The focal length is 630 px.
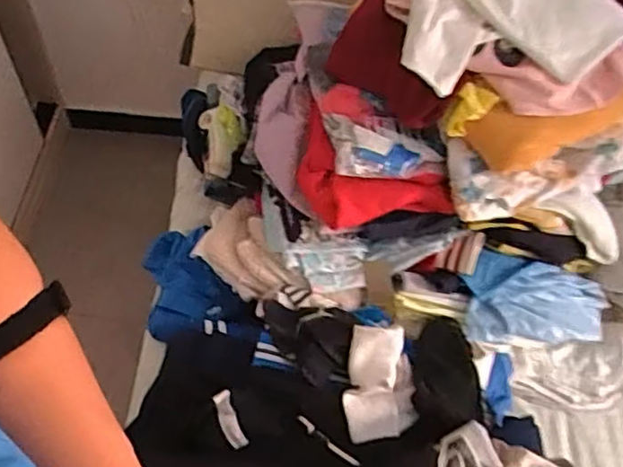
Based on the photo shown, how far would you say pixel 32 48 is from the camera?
147.2cm

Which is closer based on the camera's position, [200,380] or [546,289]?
[200,380]

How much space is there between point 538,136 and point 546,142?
12 mm

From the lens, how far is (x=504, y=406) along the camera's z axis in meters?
0.94

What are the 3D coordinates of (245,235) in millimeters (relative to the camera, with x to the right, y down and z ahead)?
(-107, 4, 984)

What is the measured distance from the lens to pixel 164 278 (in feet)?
3.38

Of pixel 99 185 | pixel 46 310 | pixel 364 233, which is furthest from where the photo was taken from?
pixel 99 185

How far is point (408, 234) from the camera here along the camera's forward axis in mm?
921

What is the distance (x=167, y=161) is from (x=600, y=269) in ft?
4.08

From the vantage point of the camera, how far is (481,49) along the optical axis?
0.82m

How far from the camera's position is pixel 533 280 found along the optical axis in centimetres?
92.8

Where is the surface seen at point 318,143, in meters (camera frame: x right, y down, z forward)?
(0.007, -0.130, 0.913)

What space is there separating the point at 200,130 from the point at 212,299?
0.32 metres

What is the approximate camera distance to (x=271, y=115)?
3.281 ft

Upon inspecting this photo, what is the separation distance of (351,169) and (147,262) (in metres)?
0.41

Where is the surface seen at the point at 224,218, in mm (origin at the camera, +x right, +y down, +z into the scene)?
(-147, -24, 1033)

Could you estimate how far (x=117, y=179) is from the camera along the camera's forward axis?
74.97 inches

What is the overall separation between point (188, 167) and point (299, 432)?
0.62 meters

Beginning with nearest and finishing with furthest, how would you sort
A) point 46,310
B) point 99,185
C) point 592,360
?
point 46,310
point 592,360
point 99,185

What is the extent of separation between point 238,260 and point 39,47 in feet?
3.04

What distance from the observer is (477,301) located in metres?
0.91

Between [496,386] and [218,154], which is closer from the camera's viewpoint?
[496,386]

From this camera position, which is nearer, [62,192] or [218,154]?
[218,154]
